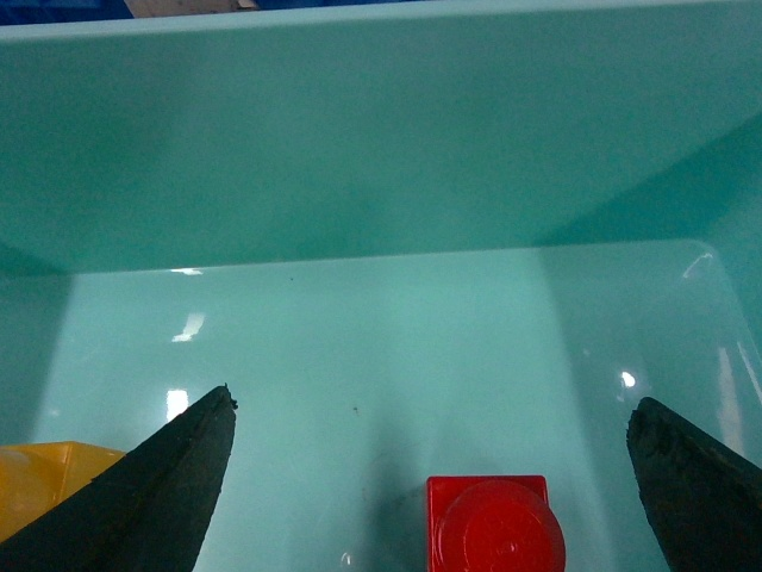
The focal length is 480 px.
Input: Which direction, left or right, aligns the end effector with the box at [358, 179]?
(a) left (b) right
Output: a
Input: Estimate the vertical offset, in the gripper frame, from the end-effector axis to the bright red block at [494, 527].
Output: 1.7 centimeters down
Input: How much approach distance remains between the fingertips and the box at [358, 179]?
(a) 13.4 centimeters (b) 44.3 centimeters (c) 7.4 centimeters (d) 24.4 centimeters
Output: c
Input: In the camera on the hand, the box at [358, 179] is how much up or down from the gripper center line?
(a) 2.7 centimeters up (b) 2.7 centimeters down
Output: a
